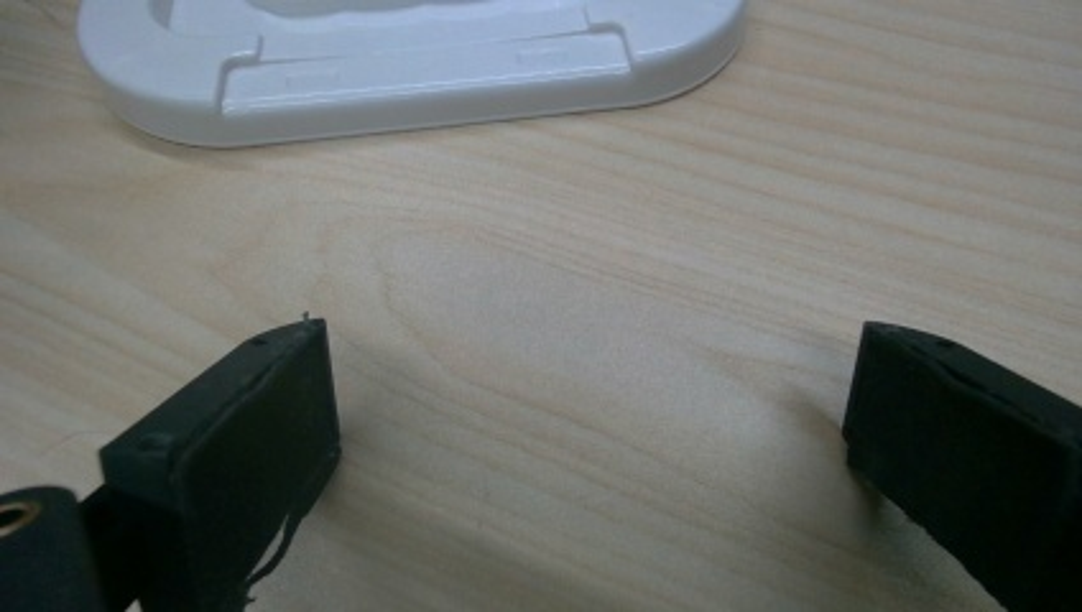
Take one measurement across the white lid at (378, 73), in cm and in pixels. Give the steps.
Actual span ≈ 14.3 cm
Endpoints: (95, 73), (713, 73)
Span in pixels = 713 − 95 = 618 px
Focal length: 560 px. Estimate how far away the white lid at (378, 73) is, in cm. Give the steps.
Distance = focal length × actual span / span in pixels = 560 × 14.3 / 618 = 13.0 cm
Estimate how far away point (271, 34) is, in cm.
13.7
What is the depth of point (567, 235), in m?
0.118
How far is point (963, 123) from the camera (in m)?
0.133
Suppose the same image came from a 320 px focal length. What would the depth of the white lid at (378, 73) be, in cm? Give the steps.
Distance = focal length × actual span / span in pixels = 320 × 14.3 / 618 = 7.4 cm
